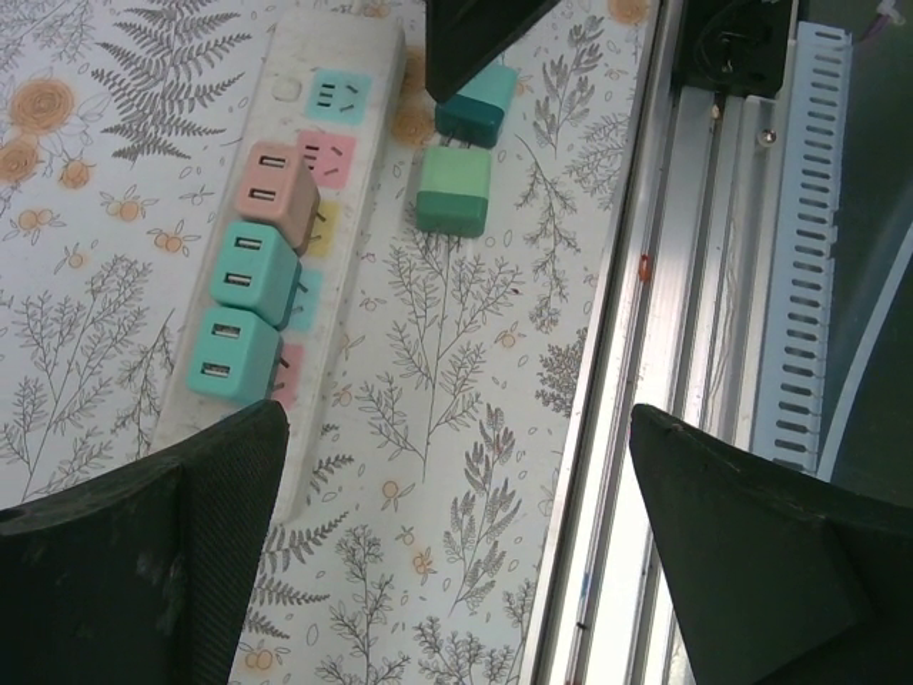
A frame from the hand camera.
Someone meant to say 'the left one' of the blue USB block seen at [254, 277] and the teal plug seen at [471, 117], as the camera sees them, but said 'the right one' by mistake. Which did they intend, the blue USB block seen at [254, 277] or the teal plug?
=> The blue USB block.
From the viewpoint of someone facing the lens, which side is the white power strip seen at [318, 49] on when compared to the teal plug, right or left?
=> Right.
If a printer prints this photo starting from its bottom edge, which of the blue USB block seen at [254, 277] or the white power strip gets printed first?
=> The blue USB block.
